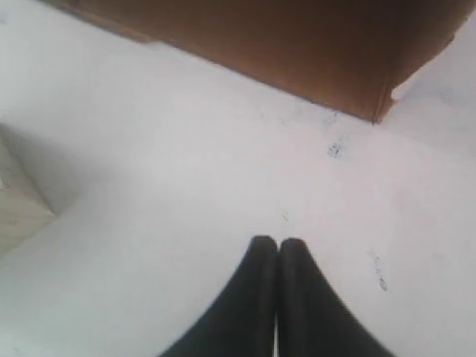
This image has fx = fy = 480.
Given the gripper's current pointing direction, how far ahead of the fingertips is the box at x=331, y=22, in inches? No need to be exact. 7 in.
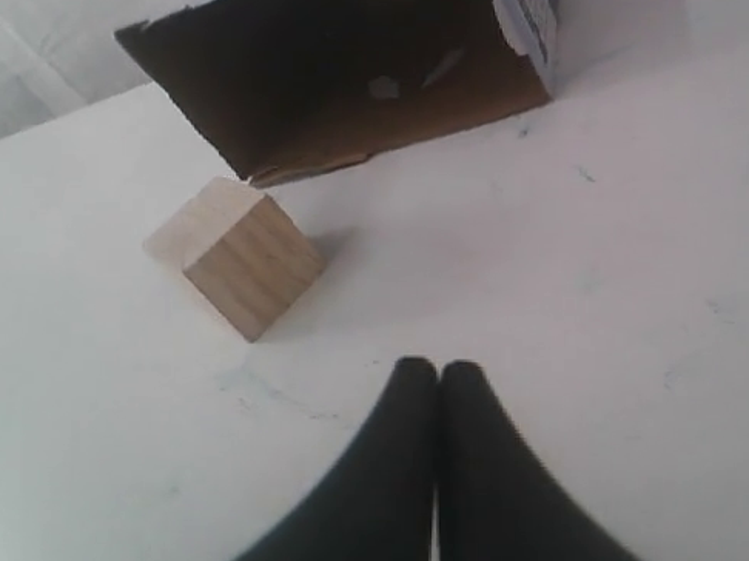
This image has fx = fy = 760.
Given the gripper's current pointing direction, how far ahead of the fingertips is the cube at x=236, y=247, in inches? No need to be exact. 10 in.
